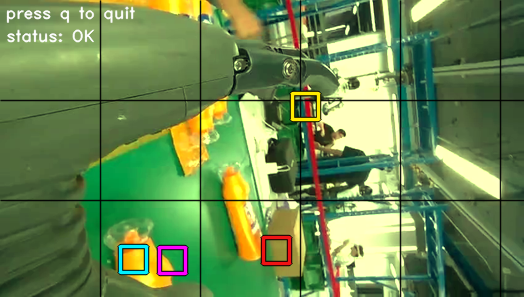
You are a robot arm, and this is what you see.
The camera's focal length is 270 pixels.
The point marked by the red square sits 1060mm from the camera.
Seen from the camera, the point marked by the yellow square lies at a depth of 2308mm.
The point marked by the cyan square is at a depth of 366mm.
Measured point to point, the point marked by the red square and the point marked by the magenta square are 629mm apart.
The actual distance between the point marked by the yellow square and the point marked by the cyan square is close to 2082mm.
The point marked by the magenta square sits 502mm from the camera.
